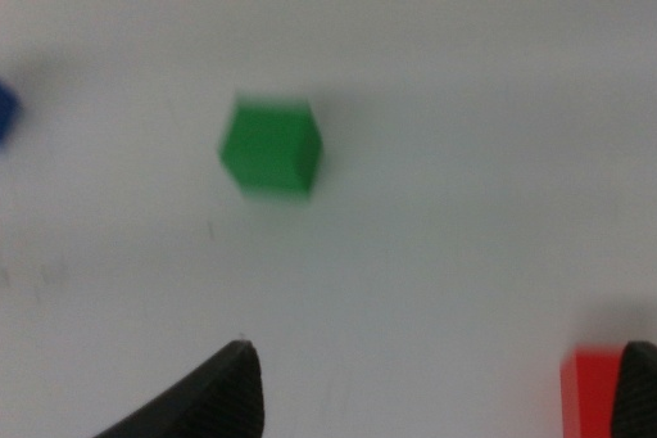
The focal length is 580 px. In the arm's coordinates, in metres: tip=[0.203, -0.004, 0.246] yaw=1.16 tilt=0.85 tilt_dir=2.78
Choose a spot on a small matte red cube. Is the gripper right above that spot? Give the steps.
Small matte red cube: at (598, 394)
Going straight down, the gripper lands: below the picture
Error right in the picture ≈ 0.081 m
Error up in the picture ≈ 0.041 m
Picture right, in the arm's axes = (cos(yaw), sin(yaw)) = (cos(1.16), sin(1.16)) = (0.399, 0.917)
Picture up, in the arm's axes = (-sin(yaw), cos(yaw)) = (-0.917, 0.399)
Move = error right * picture right + error up * picture up = 0.081 * (0.399, 0.917) + 0.041 * (-0.917, 0.399) = (-0.005, 0.091) m
Target = tip + move = (0.203, -0.004) + (-0.005, 0.091) = (0.198, 0.087) m
Distance to move = sqrt((-0.005)^2 + 0.091^2) = 0.091 m
Lined up (within 0.02 m)? 0.091 >= 0.02, so no
